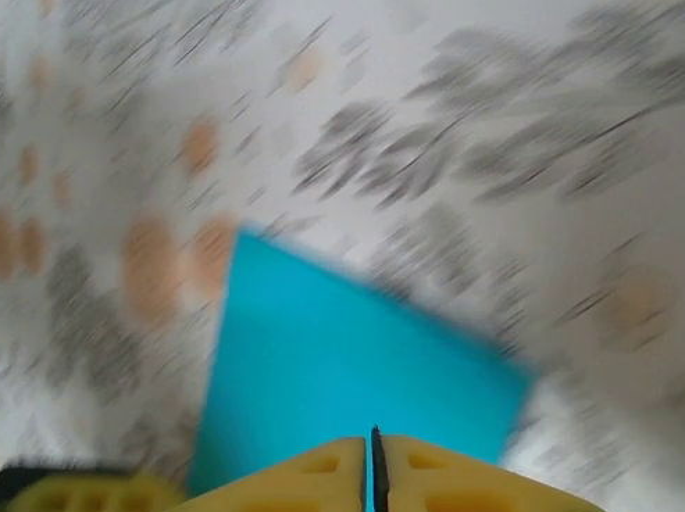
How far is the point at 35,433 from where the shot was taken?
276mm

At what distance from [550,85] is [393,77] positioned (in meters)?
0.038

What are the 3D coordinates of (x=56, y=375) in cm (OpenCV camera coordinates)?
(-13.3, 5.6, 25.7)

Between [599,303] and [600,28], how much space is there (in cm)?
5.1

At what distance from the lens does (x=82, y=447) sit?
24.3 cm

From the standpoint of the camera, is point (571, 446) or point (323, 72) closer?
point (571, 446)

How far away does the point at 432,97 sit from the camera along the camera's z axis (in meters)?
0.120

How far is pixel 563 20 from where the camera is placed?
0.100 meters

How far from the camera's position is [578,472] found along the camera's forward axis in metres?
0.103

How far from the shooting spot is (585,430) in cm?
10.1

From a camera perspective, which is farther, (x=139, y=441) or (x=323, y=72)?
(x=139, y=441)

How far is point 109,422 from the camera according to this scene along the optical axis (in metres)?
0.226

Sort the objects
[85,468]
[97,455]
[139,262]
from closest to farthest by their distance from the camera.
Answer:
[85,468] < [139,262] < [97,455]

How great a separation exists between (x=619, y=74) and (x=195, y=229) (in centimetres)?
13.2

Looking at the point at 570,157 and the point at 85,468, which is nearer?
the point at 570,157

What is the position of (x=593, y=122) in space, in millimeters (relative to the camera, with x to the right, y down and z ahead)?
(47, -25, 98)

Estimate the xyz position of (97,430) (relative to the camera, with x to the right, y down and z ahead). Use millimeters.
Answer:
(-103, 74, 232)

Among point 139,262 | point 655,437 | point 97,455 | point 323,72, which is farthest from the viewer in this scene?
point 97,455

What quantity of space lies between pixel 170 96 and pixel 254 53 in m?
0.044

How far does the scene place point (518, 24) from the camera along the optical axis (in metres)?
0.106

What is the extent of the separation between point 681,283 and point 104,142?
204 mm

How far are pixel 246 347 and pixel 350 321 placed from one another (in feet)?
0.136

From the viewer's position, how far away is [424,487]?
0.070 metres
